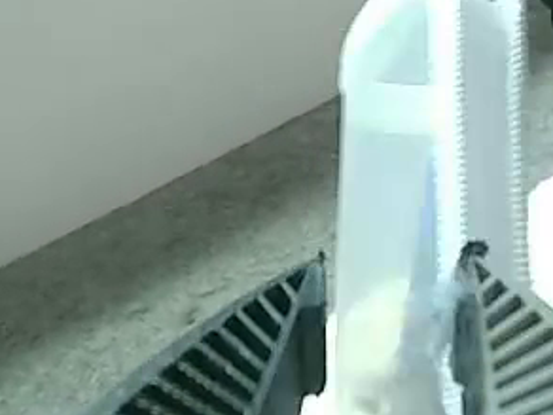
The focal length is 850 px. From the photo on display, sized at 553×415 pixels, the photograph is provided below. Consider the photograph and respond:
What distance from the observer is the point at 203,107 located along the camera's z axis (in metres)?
0.653

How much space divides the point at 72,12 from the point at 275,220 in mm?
192

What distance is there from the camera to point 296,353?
123 millimetres

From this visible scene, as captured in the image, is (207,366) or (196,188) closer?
(207,366)

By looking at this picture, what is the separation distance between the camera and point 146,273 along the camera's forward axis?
0.570 metres

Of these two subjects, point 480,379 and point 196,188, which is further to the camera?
point 196,188

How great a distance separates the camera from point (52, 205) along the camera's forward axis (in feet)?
2.049

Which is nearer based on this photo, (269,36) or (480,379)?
(480,379)

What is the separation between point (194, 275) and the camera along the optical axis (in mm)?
555

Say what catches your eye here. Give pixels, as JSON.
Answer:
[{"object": "pouch", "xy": [392, 127]}]

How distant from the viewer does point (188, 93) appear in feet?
2.106

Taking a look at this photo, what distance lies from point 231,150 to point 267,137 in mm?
30

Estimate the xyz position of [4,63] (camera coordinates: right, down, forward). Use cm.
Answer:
(-17.4, -9.3, 56.7)

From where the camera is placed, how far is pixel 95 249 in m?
0.615

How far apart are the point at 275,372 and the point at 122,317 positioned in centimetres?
44.0

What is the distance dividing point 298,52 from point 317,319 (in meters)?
0.566

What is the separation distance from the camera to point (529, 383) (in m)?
0.099

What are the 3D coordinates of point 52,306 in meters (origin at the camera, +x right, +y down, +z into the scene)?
(-0.143, 0.062, 0.572)
